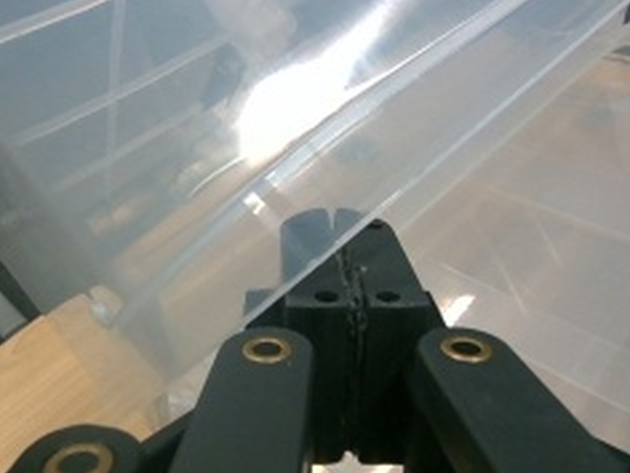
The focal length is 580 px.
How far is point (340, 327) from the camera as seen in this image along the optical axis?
0.087m

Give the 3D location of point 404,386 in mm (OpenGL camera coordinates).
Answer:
(13, -23, -87)

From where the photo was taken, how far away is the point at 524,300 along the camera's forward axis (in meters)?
0.353

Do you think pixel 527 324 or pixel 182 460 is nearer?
pixel 182 460

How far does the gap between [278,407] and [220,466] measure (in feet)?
0.037

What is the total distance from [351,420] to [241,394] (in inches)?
1.18

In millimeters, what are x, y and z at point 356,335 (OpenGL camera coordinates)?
(6, -15, -89)

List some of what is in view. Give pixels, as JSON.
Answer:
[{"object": "tilted lid", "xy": [284, 108]}]

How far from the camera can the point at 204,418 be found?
63mm

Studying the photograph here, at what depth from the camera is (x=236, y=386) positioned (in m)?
0.069

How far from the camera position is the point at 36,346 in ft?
1.318

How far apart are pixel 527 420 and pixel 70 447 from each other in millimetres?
50

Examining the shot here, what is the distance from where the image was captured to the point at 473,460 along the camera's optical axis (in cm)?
6.1

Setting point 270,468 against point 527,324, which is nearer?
point 270,468

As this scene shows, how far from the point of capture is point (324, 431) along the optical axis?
0.089m

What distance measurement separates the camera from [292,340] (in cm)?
8.0

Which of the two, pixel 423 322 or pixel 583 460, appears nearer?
pixel 583 460
